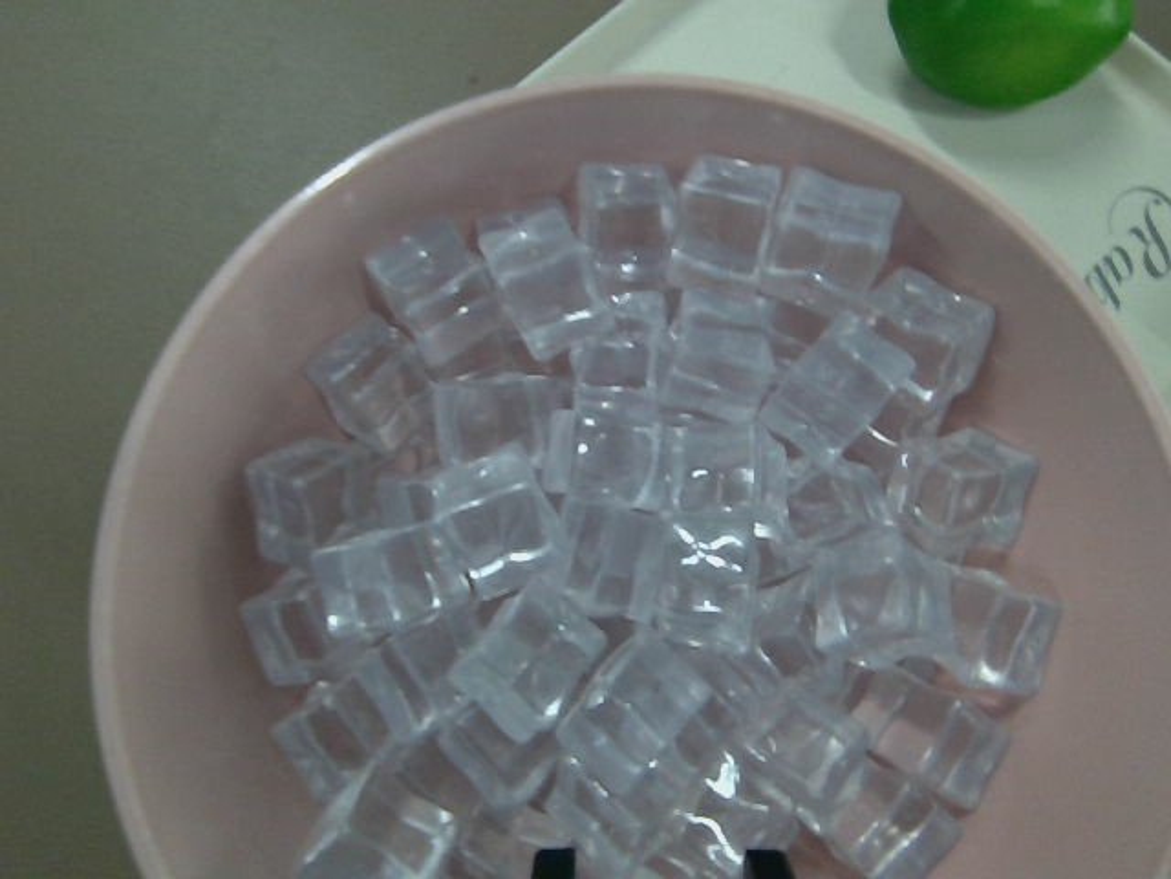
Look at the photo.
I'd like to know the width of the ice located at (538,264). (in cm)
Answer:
It measures about 2.3 centimetres.
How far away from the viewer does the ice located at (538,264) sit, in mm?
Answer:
The camera is 197 millimetres from the ice located at (538,264).
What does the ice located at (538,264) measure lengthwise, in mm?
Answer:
I make the ice located at (538,264) about 34 millimetres.
